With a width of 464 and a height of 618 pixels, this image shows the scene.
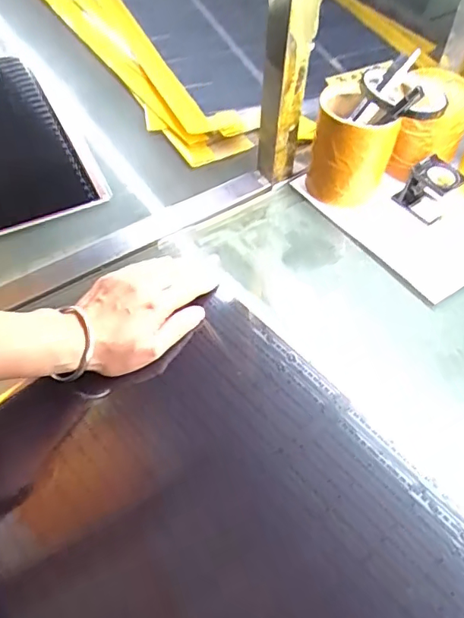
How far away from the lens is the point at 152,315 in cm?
42.7

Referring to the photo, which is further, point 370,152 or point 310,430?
point 370,152

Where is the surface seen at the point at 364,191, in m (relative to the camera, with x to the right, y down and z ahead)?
(0.143, -0.126, 0.548)

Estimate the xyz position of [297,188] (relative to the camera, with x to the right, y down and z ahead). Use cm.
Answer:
(7.3, -13.4, 57.0)

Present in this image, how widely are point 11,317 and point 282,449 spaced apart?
0.225 meters

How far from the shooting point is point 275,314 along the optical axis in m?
0.479

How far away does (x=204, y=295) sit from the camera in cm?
47.1

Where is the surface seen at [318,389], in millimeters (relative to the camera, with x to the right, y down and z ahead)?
(72, 67, 422)

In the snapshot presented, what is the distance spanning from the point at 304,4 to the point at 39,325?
33.4cm

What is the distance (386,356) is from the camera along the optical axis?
452mm

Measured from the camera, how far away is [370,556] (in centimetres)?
35.0

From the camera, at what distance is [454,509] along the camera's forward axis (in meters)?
0.367

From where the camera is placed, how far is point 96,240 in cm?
51.8

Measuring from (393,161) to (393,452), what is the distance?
32.1 cm

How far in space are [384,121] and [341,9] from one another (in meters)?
0.354

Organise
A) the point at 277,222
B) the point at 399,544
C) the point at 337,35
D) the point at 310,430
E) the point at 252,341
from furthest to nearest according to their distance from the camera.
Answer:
the point at 337,35, the point at 277,222, the point at 252,341, the point at 310,430, the point at 399,544

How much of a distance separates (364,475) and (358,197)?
0.303 metres

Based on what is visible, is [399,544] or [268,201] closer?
[399,544]

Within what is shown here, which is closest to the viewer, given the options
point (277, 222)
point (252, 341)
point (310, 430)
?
point (310, 430)

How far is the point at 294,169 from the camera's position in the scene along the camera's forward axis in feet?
1.937

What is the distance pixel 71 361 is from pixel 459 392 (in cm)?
32.3

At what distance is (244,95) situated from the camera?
0.753 m

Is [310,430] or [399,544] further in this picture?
[310,430]
